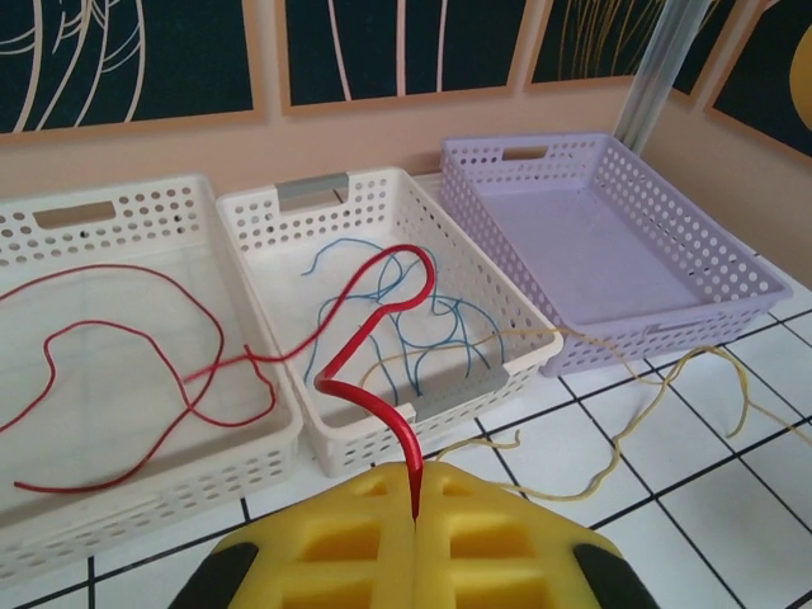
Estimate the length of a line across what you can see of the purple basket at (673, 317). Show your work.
Actual span: about 36.7 cm
Edges: (474, 138), (719, 343)
Apparent span = sqrt((719 - 474)^2 + (343 - 138)^2) = 319 px
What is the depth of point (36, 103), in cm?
47.4
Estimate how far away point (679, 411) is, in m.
0.463
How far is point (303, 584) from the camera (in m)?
0.060
